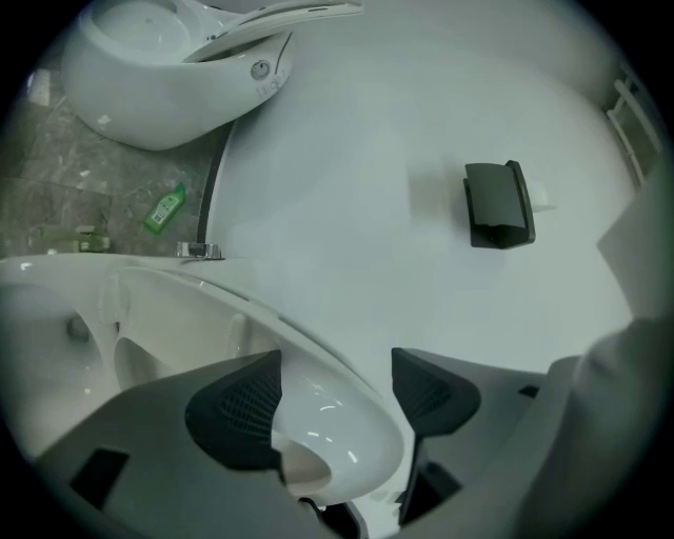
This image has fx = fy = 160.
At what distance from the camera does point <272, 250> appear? 46.5 centimetres
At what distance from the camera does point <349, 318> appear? 38.9 centimetres
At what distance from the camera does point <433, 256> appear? 33.6 centimetres
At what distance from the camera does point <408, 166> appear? 35.6 centimetres
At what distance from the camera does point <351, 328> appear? 38.6 centimetres
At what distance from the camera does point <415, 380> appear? 6.3 centimetres
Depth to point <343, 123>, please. 41.2 centimetres
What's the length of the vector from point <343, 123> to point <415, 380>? 63.8 centimetres
